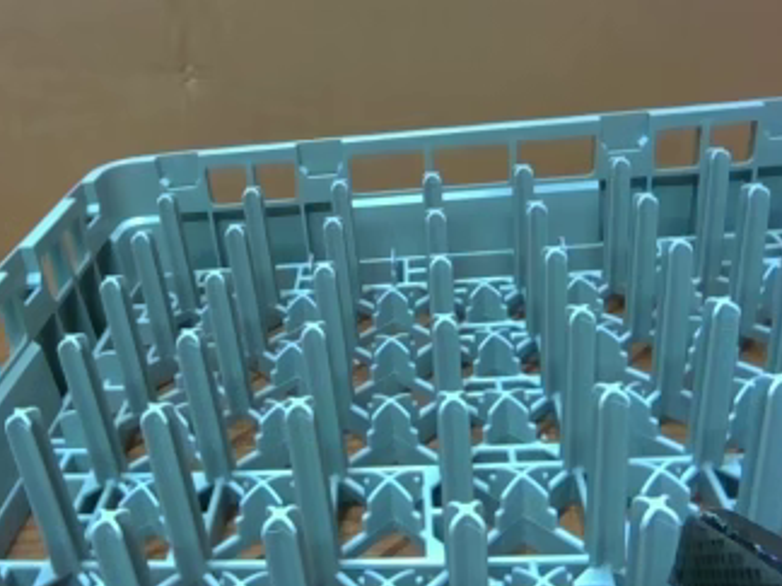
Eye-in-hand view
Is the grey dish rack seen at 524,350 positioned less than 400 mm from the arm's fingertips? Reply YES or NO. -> YES
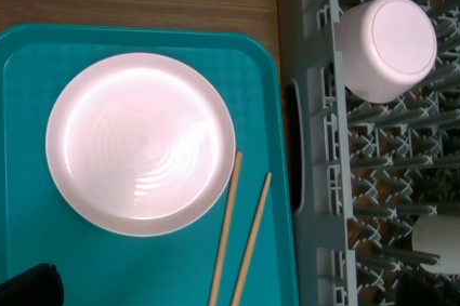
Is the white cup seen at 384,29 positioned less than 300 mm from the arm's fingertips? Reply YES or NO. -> NO
